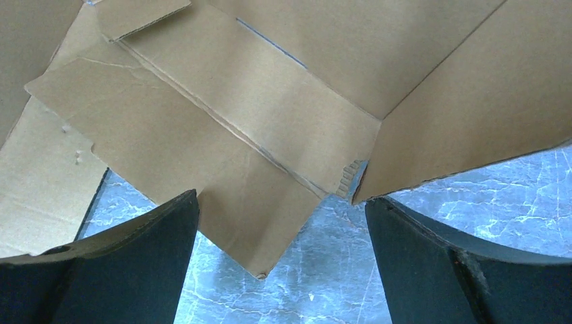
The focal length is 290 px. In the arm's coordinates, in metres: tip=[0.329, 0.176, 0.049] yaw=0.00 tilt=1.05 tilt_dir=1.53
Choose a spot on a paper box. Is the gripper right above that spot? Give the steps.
Paper box: at (237, 99)
Going straight down, the gripper lands at: (278, 197)
Offset right in the picture: about -0.027 m
Offset up in the picture: about 0.062 m
Picture right, in the arm's axes = (cos(yaw), sin(yaw)) = (cos(0.00), sin(0.00)) = (1.000, 0.000)
Picture up, in the arm's axes = (-sin(yaw), cos(yaw)) = (0.000, 1.000)
Move = offset right * picture right + offset up * picture up = -0.027 * (1.000, 0.000) + 0.062 * (0.000, 1.000) = (-0.027, 0.062) m
Target = tip + move = (0.329, 0.176) + (-0.027, 0.062) = (0.302, 0.238) m
Distance to move = sqrt((-0.027)^2 + 0.062^2) = 0.068 m
Lined up (within 0.02 m)? 0.068 >= 0.02, so no
